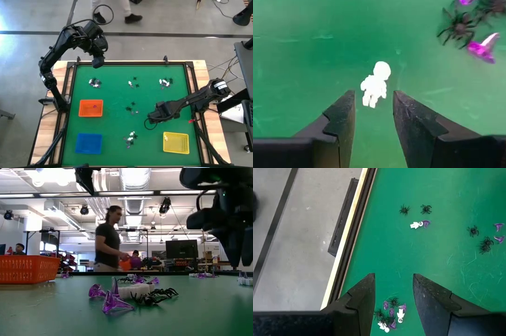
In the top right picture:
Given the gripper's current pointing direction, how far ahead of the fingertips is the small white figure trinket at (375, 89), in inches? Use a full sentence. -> Projected onto the approach axis, the distance from the fingertips to the small white figure trinket at (375, 89) comes to 1.4 in.
